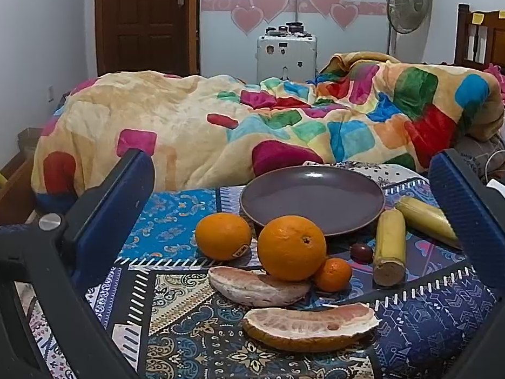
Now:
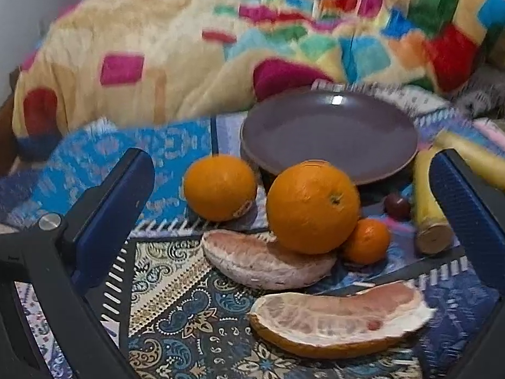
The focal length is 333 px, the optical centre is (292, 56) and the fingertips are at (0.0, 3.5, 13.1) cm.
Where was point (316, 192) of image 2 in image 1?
[293, 233]
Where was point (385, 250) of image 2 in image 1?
[347, 281]
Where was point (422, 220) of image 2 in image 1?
[377, 259]
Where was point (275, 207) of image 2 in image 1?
[263, 244]
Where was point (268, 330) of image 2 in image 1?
[255, 327]
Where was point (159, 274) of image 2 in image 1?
[174, 295]
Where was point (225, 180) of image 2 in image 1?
[227, 229]
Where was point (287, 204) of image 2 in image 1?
[271, 242]
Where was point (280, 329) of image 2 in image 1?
[263, 327]
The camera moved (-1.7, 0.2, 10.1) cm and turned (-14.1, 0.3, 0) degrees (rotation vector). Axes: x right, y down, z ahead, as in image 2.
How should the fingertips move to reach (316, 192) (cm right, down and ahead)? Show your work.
Same point in image 1: (293, 233)
Lens distortion: too large to triangulate
Estimated depth ≈ 20.0 cm
Right of the camera ≈ 1.5 cm
Down from the camera ≈ 8.6 cm
Offset = (right, down, depth) - fingertips = (1.5, 8.6, 20.0) - (0.0, 3.5, 13.1) = (1.5, 5.1, 6.9) cm
Is that point where the fingertips would close? no
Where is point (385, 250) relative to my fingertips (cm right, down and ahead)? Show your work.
Same point in image 1: (347, 281)
Lens distortion: too large to triangulate
Estimated depth ≈ 20.5 cm
Right of the camera ≈ 6.7 cm
Down from the camera ≈ 14.0 cm
Offset = (right, down, depth) - fingertips = (6.7, 14.0, 20.5) - (0.0, 3.5, 13.1) = (6.7, 10.5, 7.4) cm
Is that point where the fingertips would close? no
